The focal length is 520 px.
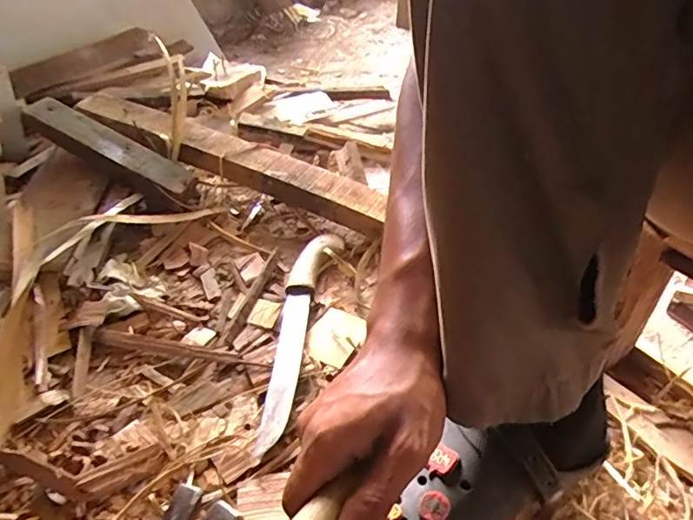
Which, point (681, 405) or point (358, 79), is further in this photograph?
point (358, 79)

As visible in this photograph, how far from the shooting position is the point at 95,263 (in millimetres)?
689

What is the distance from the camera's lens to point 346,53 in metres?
1.649

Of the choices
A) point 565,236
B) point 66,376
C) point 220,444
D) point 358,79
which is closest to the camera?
point 565,236

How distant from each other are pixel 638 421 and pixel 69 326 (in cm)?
65.7

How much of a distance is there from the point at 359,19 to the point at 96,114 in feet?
4.251

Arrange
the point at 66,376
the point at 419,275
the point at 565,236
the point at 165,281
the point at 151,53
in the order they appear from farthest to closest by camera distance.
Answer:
the point at 151,53 > the point at 165,281 > the point at 66,376 > the point at 419,275 > the point at 565,236

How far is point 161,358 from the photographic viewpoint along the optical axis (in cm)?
61.8

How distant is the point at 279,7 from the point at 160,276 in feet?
4.577

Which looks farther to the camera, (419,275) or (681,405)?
(681,405)

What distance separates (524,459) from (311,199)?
0.535m

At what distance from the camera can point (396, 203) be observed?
368mm

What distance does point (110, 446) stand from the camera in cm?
52.6

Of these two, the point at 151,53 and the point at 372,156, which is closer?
the point at 372,156

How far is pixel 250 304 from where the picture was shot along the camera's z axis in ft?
2.227

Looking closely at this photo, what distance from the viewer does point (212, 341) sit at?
0.641m

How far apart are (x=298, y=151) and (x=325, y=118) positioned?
148mm

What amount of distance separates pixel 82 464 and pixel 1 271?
1.155 feet

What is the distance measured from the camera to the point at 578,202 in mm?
238

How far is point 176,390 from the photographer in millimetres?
585

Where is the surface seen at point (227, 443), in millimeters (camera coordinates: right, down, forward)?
(-123, 191, 539)

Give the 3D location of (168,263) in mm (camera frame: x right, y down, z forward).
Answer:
(-258, 6, 754)

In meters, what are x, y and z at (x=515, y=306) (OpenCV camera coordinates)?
(0.087, 0.024, 0.270)
